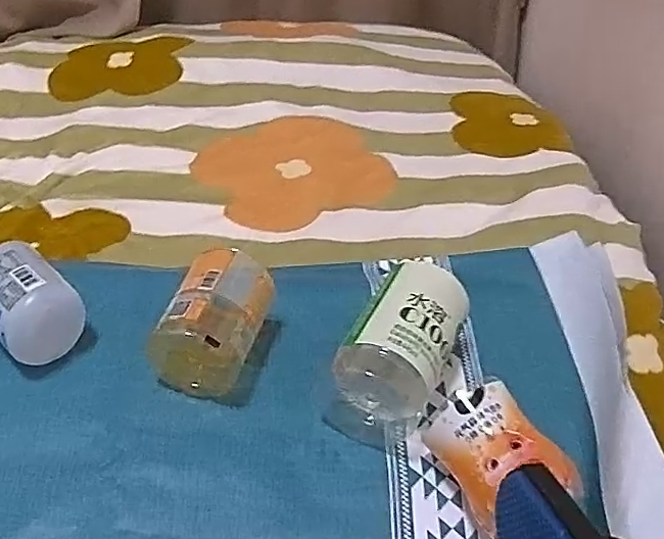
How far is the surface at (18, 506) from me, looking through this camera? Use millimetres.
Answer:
309
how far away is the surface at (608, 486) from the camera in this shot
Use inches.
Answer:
12.5
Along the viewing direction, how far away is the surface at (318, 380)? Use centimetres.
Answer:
40.0
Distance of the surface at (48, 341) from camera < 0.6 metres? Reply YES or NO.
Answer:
YES
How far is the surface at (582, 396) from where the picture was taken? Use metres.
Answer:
0.398
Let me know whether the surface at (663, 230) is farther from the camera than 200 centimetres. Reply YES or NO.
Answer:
NO
